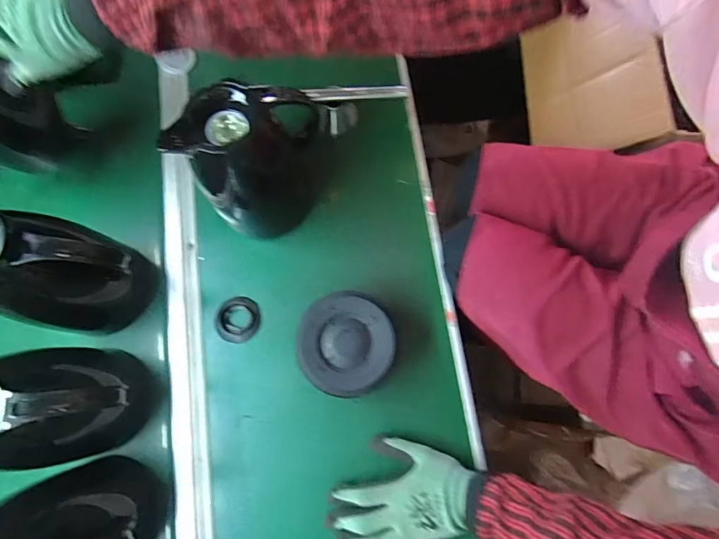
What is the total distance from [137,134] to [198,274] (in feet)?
1.072

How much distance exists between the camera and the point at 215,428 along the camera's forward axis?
0.542 metres

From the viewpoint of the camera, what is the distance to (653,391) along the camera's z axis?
46.2 centimetres

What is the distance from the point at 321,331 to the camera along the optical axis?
512 millimetres

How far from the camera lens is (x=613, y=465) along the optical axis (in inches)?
47.44

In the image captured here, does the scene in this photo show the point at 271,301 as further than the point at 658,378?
Yes

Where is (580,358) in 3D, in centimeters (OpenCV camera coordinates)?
(26.9, 10.8, 51.0)

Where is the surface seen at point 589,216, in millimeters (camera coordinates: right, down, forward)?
(299, -69, 546)

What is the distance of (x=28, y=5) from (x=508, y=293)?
53.5 centimetres

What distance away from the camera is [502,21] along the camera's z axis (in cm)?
24.1

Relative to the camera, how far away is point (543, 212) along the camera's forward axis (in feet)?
1.813

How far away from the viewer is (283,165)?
0.529 meters

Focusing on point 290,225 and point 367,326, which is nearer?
point 367,326

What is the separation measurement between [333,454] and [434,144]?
4.402 feet

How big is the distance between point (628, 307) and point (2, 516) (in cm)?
67.8

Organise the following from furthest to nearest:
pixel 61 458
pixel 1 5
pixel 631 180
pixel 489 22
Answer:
1. pixel 631 180
2. pixel 61 458
3. pixel 1 5
4. pixel 489 22

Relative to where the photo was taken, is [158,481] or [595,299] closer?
[595,299]

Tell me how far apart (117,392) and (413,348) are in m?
0.356

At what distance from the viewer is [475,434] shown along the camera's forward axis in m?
0.526

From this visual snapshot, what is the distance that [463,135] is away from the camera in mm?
1600

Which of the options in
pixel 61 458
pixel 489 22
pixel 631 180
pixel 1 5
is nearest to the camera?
pixel 489 22

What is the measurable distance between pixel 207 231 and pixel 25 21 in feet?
1.009

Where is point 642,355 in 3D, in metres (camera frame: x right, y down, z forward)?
(0.323, 0.098, 0.480)
